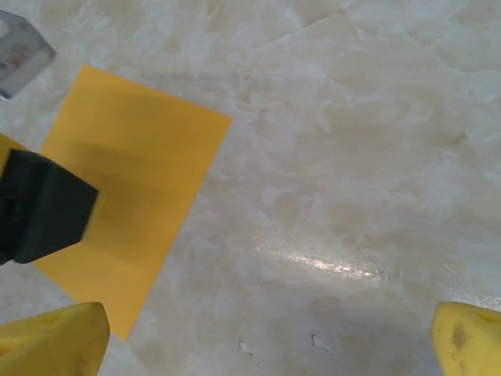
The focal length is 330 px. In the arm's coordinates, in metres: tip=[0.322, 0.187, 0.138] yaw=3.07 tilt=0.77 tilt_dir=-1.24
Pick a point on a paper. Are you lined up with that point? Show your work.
Paper: at (142, 144)
Spot straight below the gripper: (341, 295)
Gap right in the picture ≈ -0.164 m
Gap up in the picture ≈ 0.127 m
Picture right, in the arm's axes = (cos(yaw), sin(yaw)) = (cos(3.07), sin(3.07)) = (-0.997, 0.072)
Picture up, in the arm's axes = (-sin(yaw), cos(yaw)) = (-0.072, -0.997)
Move = gap right × picture right + gap up × picture up = -0.164 × (-0.997, 0.072) + 0.127 × (-0.072, -0.997) = (0.154, -0.138) m
New position = tip + move = (0.322, 0.187) + (0.154, -0.138) = (0.476, 0.049) m
Distance to move = √(0.154² + (-0.138)²) = 0.207 m
Lined up (within 0.02 m)? 0.207 ≥ 0.02, so no
